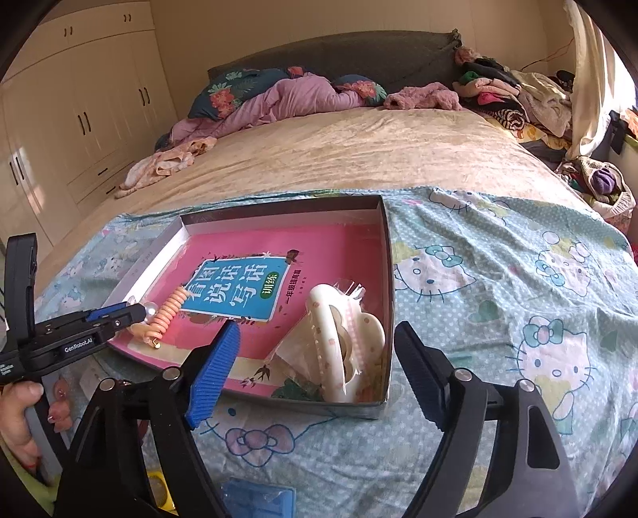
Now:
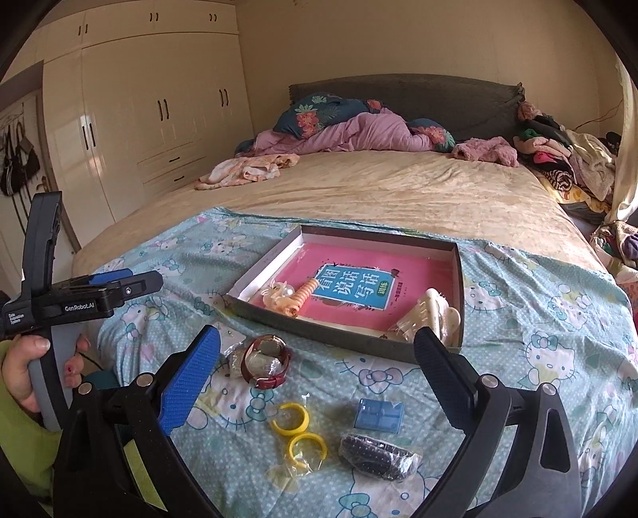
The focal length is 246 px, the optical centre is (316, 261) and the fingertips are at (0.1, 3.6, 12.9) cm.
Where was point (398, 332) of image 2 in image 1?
[282, 363]
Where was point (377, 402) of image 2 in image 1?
[246, 491]
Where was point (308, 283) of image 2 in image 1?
[170, 295]
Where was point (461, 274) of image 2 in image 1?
[389, 244]
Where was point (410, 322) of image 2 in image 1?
[300, 343]
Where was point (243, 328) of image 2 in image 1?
[112, 372]
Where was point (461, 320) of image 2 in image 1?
[387, 335]
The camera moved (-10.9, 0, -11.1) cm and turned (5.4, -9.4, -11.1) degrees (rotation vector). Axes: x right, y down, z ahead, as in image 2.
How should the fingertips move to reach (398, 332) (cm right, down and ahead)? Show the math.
Same point in image 1: (282, 363)
Lens distortion: too large to triangulate
Estimated depth: about 27.2 cm
Right of the camera: about 9.8 cm
Down from the camera: about 8.4 cm
From the fingertips = (right, down, depth) - fingertips = (9.8, 8.4, 27.2) - (0.1, 3.6, 12.9) = (9.7, 4.8, 14.3) cm
Between the fingers? no
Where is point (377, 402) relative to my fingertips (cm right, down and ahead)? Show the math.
Same point in image 1: (246, 491)
Lens distortion: too large to triangulate
Estimated depth: about 19.6 cm
Right of the camera: about 5.7 cm
Down from the camera: about 13.1 cm
From the fingertips = (right, down, depth) - fingertips = (5.7, 13.1, 19.6) - (0.1, 3.6, 12.9) = (5.6, 9.5, 6.7) cm
Between the fingers? no
